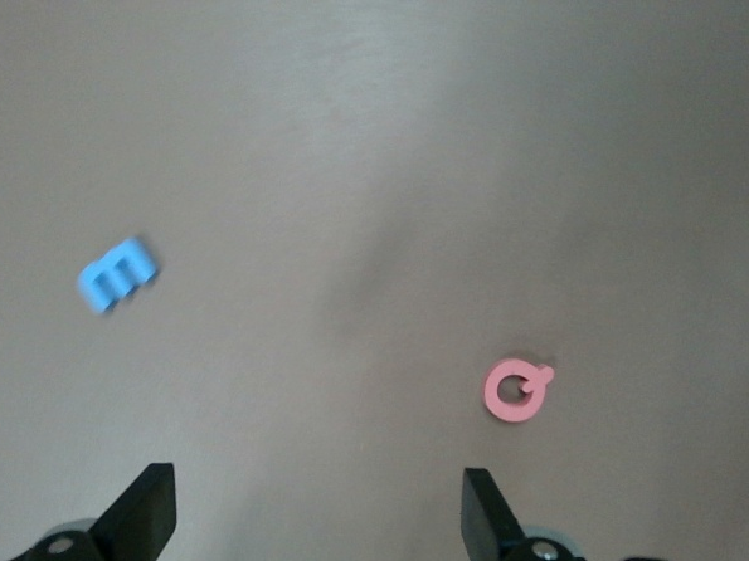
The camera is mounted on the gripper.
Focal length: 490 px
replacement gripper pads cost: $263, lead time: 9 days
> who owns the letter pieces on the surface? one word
Unknown
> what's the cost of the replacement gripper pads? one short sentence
The replacement gripper pads cost $263.
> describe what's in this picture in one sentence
Two small letter-shaped pieces, a blue one that looks like an m and a pink one that looks like a Q, lie on a plain greyish surface, with dark gripper fingers at the bottom edge.
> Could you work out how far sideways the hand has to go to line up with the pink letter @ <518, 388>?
From here, 10cm to the right.
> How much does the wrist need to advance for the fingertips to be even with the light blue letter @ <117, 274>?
10cm in the pointing direction.
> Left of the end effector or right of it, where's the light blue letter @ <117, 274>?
It's left for the light blue letter @ <117, 274>.
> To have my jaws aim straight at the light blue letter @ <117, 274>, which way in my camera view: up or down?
The gripper should go up.
